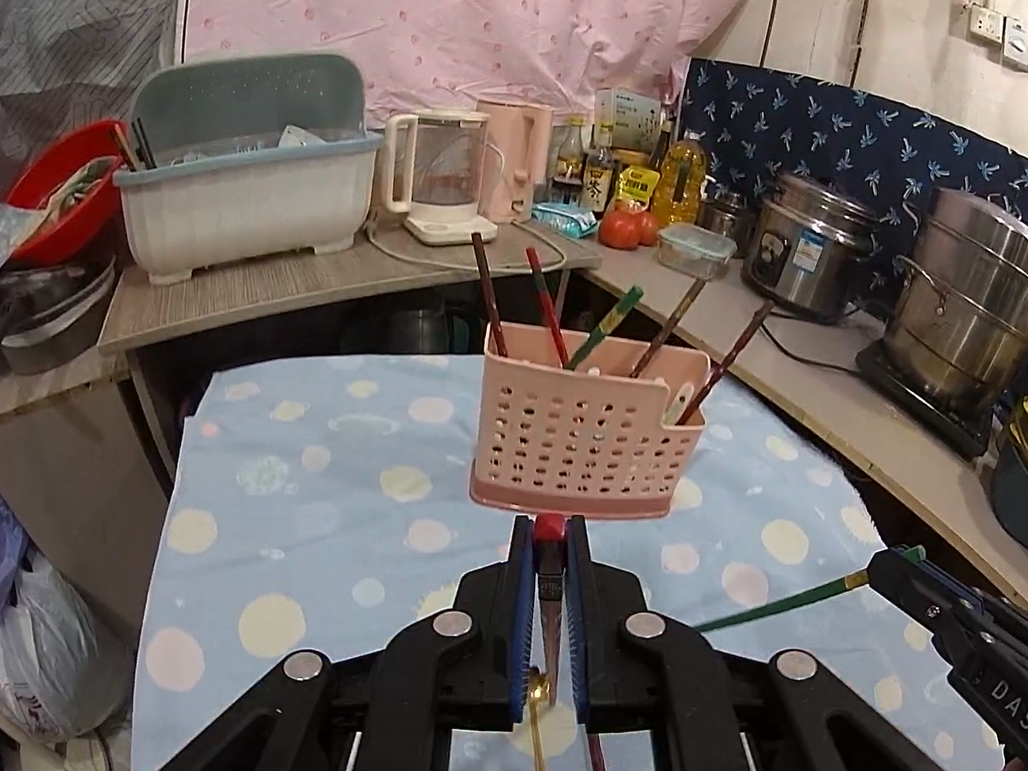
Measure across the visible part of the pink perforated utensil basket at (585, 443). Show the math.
Actual span ≈ 17.9 cm
Edges: (479, 413), (698, 438)
Span in the image = √((698 − 479)² + (438 − 413)²) = 220 px
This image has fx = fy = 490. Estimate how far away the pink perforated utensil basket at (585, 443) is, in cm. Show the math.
Distance from the camera = focal length × actual span ÷ span in the image = 490 × 17.9 ÷ 220 = 39.9 cm
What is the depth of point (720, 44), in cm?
111.1
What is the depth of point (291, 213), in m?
0.58
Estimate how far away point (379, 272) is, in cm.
64.3
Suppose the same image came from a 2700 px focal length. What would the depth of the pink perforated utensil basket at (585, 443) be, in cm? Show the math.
Distance from the camera = focal length × actual span ÷ span in the image = 2700 × 17.9 ÷ 220 = 219.7 cm
